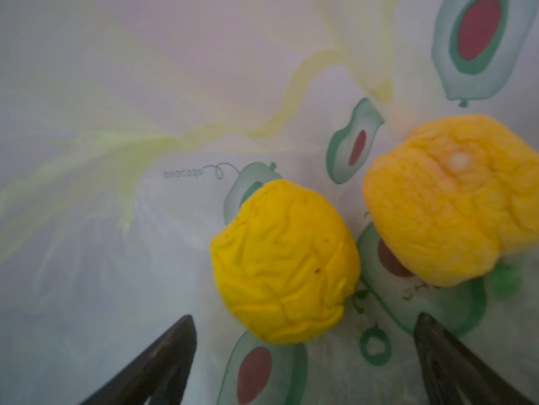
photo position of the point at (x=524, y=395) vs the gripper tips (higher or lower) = lower
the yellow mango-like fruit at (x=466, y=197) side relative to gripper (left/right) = right
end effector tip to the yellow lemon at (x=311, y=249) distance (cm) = 3.0
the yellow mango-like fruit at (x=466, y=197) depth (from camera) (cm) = 8.2
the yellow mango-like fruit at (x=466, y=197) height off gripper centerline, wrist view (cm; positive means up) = +5.0
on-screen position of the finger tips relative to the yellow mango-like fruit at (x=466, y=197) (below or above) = below
